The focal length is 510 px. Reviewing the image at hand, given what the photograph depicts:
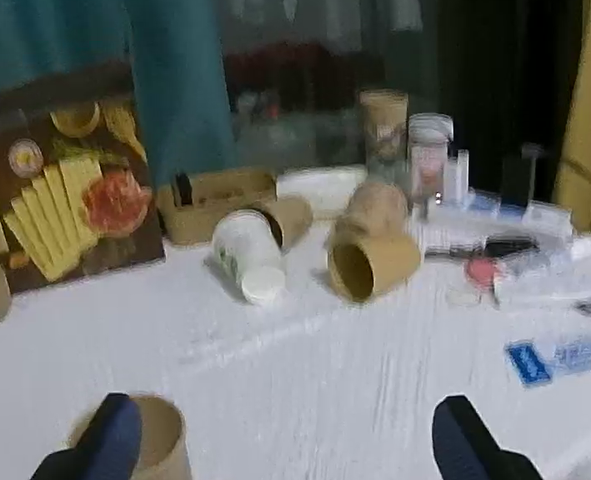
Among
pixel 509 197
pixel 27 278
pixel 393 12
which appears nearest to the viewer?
pixel 27 278

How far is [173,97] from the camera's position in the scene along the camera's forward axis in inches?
26.67

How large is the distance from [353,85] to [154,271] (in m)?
1.027

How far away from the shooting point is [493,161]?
1.281m

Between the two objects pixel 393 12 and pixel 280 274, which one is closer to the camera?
pixel 280 274

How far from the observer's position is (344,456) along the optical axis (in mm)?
358

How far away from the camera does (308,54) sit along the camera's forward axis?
1325 mm

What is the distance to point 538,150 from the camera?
0.614 meters

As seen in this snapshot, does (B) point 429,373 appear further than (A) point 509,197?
No

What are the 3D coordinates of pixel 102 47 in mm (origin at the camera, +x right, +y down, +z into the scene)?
(-268, -274, 650)

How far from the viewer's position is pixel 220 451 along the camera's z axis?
370 mm

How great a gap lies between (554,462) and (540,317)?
0.615ft

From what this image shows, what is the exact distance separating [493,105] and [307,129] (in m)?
0.493

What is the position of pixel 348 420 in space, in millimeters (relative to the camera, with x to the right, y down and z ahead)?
(43, 144, 391)

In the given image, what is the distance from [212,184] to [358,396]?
43.8cm

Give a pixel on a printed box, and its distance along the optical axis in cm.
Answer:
(27, 208), 56.9 cm

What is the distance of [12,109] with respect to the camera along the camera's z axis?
51.9 centimetres

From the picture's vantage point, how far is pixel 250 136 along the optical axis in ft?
4.021
